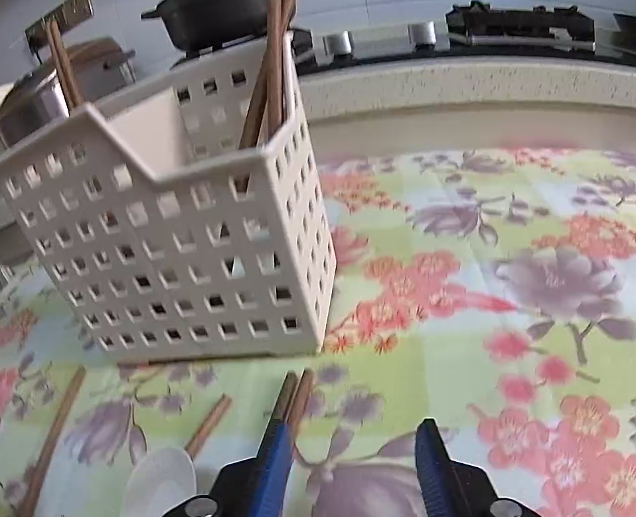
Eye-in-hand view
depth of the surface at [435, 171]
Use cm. 37 centimeters
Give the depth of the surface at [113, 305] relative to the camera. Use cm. 20 centimeters
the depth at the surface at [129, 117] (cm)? 17 centimeters
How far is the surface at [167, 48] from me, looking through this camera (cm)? 91 centimeters
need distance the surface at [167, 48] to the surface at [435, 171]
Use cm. 87 centimeters
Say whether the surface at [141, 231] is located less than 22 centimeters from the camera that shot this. Yes
